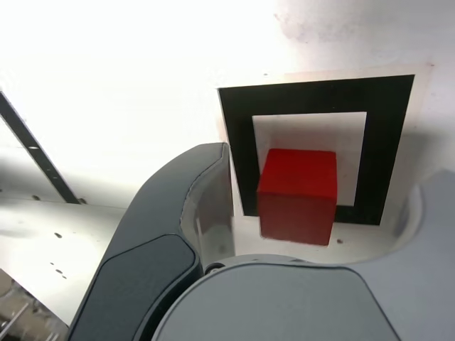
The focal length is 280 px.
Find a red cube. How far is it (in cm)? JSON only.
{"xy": [297, 181], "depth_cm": 14.9}
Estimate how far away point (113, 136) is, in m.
0.205
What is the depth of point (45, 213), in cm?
31.1
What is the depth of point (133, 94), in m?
0.176
